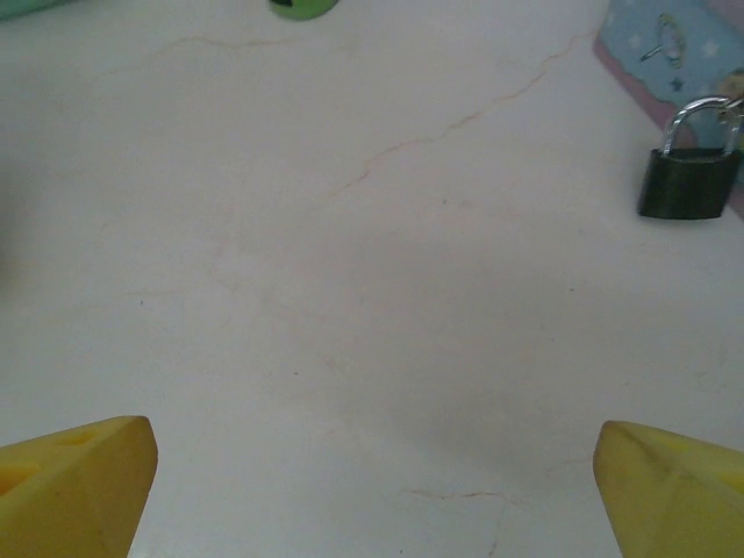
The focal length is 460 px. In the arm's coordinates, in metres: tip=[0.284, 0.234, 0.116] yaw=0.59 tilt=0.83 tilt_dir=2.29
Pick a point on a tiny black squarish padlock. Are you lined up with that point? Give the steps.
Tiny black squarish padlock: at (688, 186)
Going straight down, the gripper lands at: (406, 444)
Offset right in the image ≈ 0.122 m
Offset up in the image ≈ 0.103 m
Image right, in the arm's axes = (cos(yaw), sin(yaw)) = (cos(0.59), sin(0.59)) = (0.831, 0.556)
Image up, in the arm's axes = (-sin(yaw), cos(yaw)) = (-0.556, 0.831)
Move = offset right * image right + offset up * image up = 0.122 * (0.831, 0.556) + 0.103 * (-0.556, 0.831) = (0.044, 0.153) m
New position = tip + move = (0.284, 0.234) + (0.044, 0.153) = (0.328, 0.387) m
Distance to move = sqrt(0.044^2 + 0.153^2) = 0.159 m
Lined up (within 0.02 m)? 0.159 >= 0.02, so no
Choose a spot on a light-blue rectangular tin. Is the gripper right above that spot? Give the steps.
Light-blue rectangular tin: at (674, 48)
Going straight down, the gripper lands at: (406, 444)
Offset right in the image ≈ 0.119 m
Offset up in the image ≈ 0.160 m
Image right, in the arm's axes = (cos(yaw), sin(yaw)) = (cos(0.59), sin(0.59)) = (0.831, 0.556)
Image up, in the arm's axes = (-sin(yaw), cos(yaw)) = (-0.556, 0.831)
Move = offset right * image right + offset up * image up = 0.119 * (0.831, 0.556) + 0.160 * (-0.556, 0.831) = (0.010, 0.199) m
New position = tip + move = (0.284, 0.234) + (0.010, 0.199) = (0.294, 0.433) m
Distance to move = sqrt(0.010^2 + 0.199^2) = 0.199 m
Lined up (within 0.02 m)? 0.199 >= 0.02, so no
